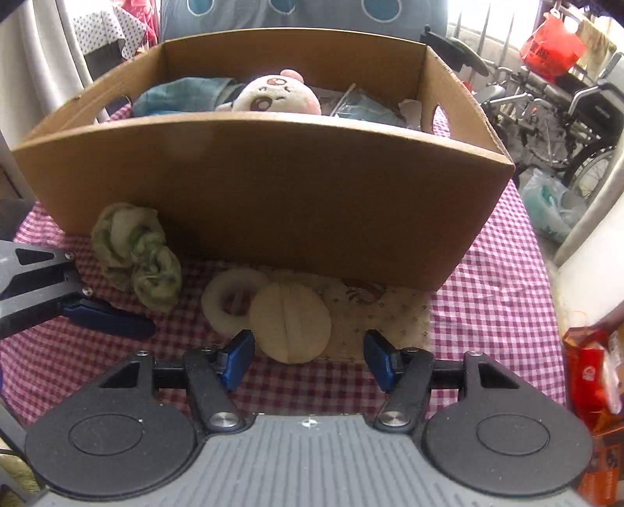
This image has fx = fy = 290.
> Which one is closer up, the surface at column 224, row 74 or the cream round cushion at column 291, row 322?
The cream round cushion at column 291, row 322, by the look of it.
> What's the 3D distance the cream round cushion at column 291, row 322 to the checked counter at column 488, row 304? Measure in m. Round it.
I get 0.16 meters.
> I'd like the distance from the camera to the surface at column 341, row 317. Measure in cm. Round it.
I'd say 20 centimeters.
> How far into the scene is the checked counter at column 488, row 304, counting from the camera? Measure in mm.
I'd estimate 204 millimeters.
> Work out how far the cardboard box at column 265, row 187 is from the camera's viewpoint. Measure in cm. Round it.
About 15 centimeters.
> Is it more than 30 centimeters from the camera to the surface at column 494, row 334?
No.
